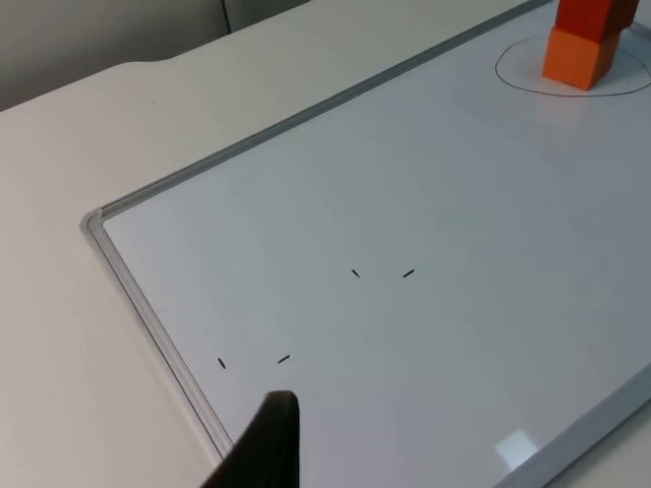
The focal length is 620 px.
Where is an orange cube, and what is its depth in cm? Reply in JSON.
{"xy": [577, 61], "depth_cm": 59.0}
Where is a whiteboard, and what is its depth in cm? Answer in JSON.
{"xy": [419, 256], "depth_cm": 49.2}
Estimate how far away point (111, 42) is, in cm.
75.6
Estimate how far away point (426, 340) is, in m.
0.443
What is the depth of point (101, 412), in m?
0.435
